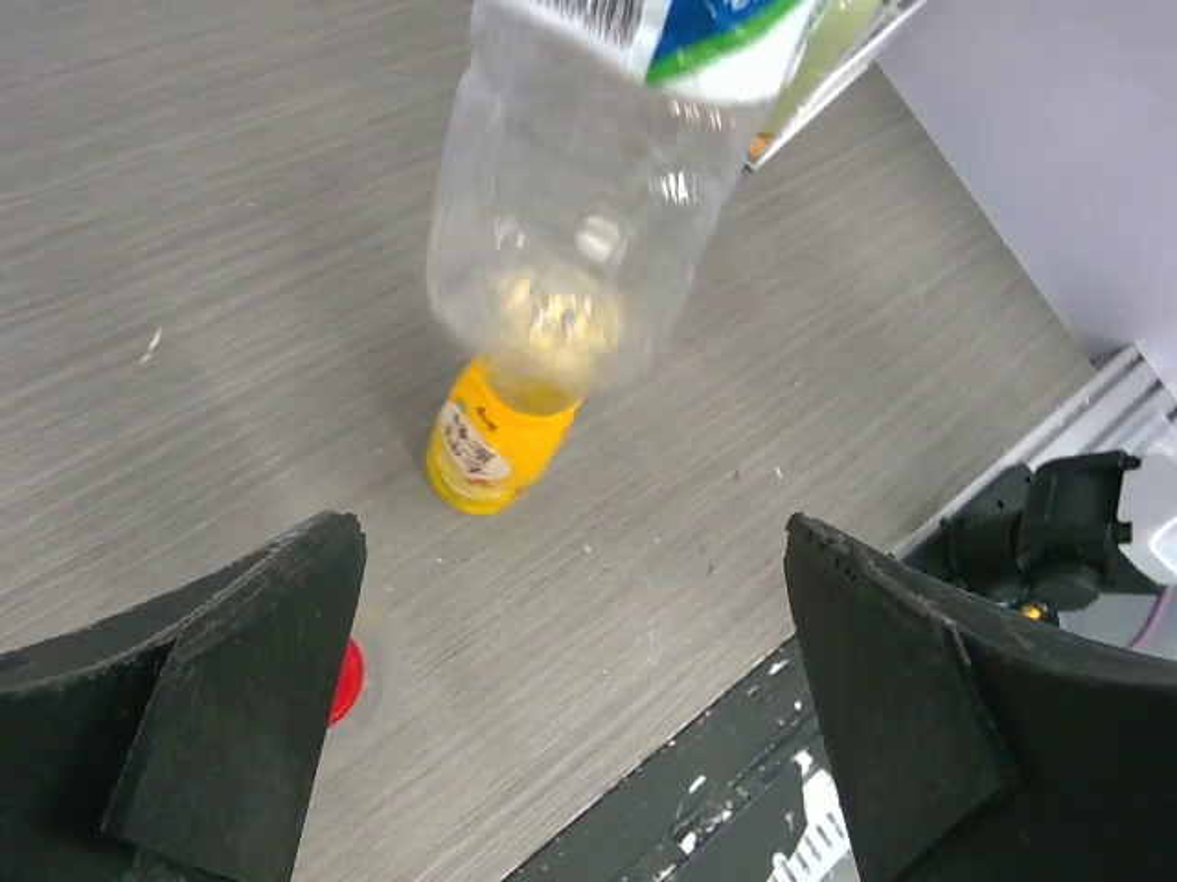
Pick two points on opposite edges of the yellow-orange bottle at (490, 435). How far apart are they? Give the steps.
Actual span ≈ 5.7 cm
Opposite edges: (442, 411), (546, 463)
Span in the image = √((546 - 442)² + (463 - 411)²) = 116 px
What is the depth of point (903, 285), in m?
0.620
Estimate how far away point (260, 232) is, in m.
0.465
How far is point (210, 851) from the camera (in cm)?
8.9
